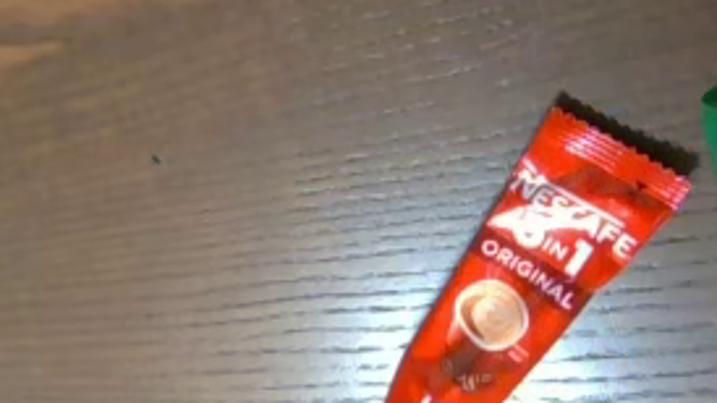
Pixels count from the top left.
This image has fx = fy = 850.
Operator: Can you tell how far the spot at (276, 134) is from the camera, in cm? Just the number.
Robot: 23.5
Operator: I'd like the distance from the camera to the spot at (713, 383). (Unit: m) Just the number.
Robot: 0.216
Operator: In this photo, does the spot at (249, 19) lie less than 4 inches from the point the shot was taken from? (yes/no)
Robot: no
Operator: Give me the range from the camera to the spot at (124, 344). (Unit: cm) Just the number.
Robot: 27.3
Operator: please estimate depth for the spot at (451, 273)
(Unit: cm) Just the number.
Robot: 22.9
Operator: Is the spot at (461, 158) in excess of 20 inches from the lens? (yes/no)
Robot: no
